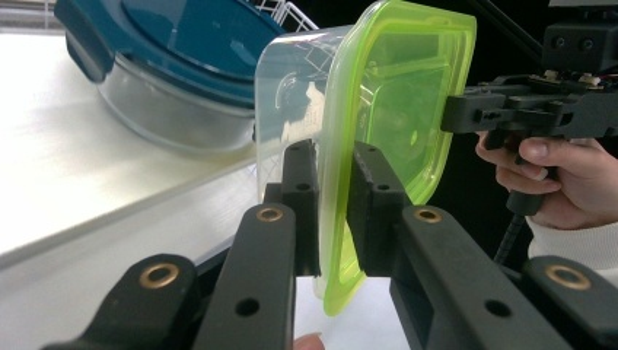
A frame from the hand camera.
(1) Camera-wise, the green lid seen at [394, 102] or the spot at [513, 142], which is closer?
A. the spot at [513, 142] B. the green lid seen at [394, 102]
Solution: B.
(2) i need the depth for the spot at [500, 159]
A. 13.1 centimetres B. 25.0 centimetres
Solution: B.
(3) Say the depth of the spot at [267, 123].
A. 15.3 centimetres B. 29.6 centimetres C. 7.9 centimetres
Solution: A.
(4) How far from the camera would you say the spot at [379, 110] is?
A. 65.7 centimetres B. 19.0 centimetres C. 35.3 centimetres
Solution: B.
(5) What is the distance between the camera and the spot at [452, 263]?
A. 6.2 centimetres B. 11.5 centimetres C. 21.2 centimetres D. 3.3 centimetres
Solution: A.
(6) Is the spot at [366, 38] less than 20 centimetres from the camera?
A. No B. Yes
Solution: B.
